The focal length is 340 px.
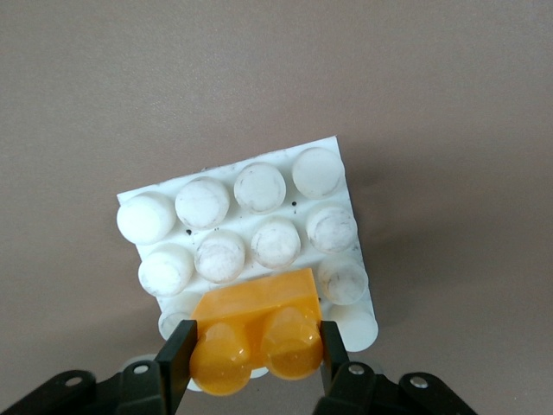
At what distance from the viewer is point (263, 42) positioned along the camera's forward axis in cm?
17.7

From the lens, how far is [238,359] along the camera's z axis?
0.140 m

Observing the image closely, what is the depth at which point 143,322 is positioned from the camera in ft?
0.700

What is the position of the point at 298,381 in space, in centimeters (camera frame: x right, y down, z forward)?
(1.3, 11.7, 22.8)

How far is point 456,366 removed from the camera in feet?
0.759

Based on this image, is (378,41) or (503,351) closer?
(378,41)

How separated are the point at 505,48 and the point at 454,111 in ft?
0.134

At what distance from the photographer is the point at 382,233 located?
206mm

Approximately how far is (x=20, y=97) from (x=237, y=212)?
0.131 meters

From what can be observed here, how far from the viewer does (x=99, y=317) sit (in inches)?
8.29

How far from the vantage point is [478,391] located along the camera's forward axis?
23.7 cm

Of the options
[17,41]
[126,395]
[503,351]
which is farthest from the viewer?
[503,351]

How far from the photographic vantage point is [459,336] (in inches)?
8.89

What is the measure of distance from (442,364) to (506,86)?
0.182 m

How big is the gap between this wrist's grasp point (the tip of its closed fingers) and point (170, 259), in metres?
0.063

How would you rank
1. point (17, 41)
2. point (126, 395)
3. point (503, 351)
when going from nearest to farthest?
1. point (126, 395)
2. point (17, 41)
3. point (503, 351)

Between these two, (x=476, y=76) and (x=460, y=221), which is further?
(x=460, y=221)

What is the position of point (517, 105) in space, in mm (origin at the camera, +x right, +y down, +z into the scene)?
(137, -61, 191)

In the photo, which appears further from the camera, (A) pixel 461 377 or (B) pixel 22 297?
(A) pixel 461 377

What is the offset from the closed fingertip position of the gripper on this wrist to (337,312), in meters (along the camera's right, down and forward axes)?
(0.044, -0.003, 0.031)

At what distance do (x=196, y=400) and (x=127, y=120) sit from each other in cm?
18.7

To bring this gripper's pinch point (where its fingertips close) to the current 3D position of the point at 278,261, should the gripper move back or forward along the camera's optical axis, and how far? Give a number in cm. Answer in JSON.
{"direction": "forward", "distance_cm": 2.0}

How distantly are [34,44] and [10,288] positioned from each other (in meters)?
0.142

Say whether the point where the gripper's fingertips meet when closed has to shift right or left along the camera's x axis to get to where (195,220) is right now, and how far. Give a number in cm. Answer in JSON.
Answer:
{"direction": "left", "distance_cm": 3.4}

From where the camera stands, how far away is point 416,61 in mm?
183

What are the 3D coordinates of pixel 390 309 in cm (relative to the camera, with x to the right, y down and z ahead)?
(7.3, 6.5, 21.9)

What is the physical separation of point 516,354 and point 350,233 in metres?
0.162
